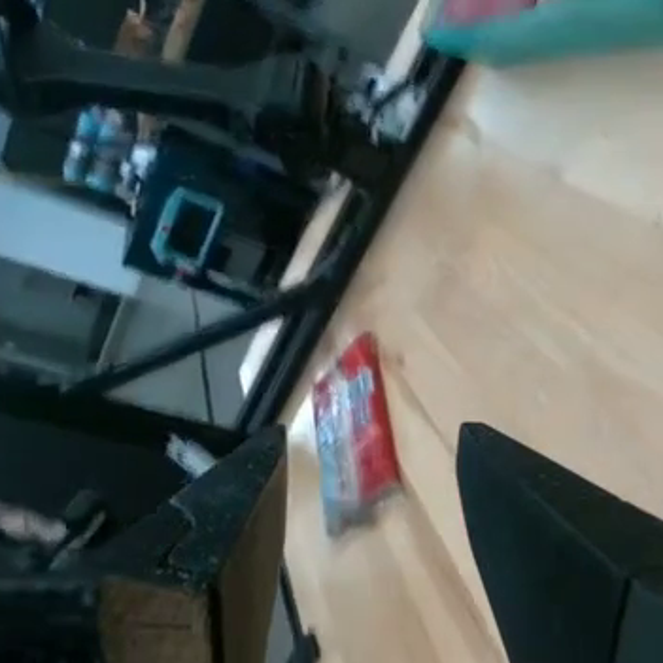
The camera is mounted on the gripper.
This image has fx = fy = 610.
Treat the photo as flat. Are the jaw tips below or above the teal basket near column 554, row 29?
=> Below.
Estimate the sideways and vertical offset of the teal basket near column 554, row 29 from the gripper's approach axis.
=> Right: 148 mm, up: 109 mm.
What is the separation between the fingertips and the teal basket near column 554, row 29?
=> 393 mm.
